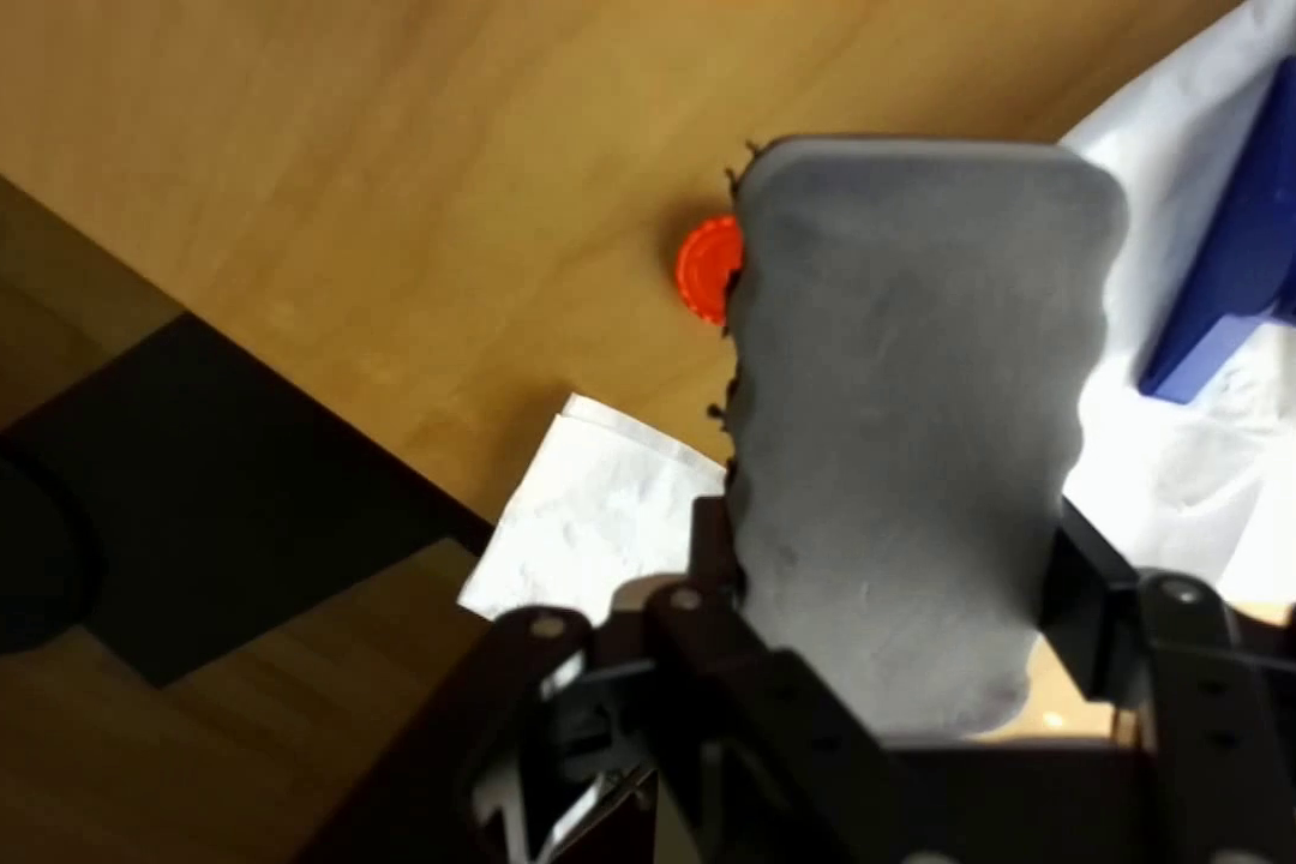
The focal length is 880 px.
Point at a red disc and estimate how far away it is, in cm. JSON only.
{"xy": [708, 262], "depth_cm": 25.3}
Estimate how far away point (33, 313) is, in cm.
102.1
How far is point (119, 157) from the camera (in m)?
0.240
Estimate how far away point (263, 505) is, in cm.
113.0
